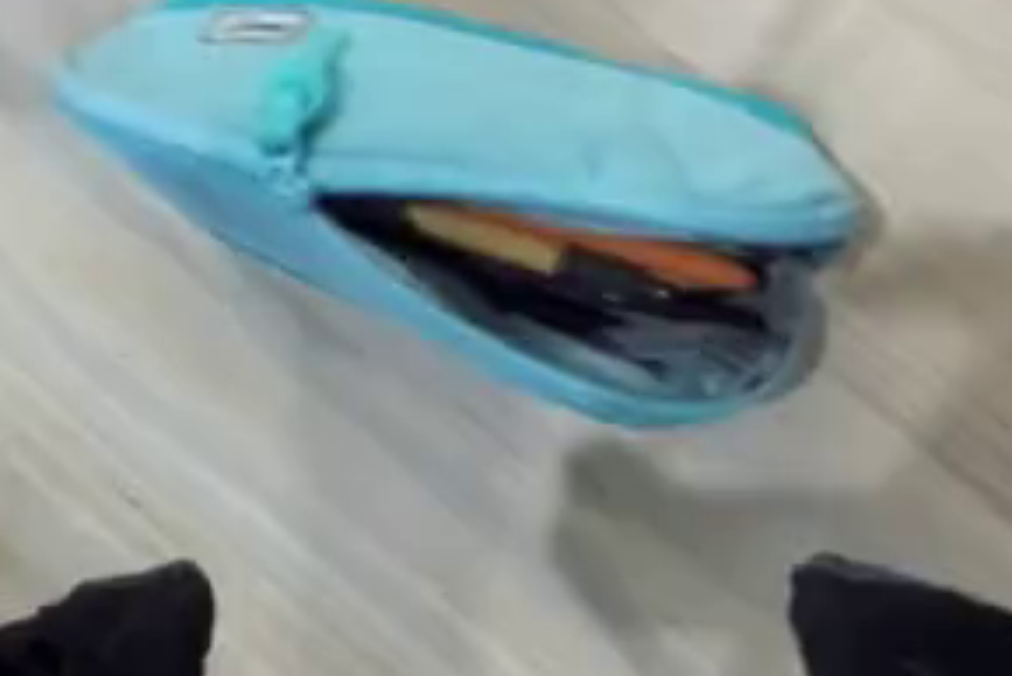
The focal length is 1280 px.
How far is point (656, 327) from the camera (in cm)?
36.9
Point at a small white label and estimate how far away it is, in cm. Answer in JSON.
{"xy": [239, 26], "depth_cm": 38.3}
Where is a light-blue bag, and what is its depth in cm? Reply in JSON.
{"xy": [285, 96], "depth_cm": 33.7}
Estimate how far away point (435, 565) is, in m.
0.446
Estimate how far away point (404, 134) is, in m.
0.327
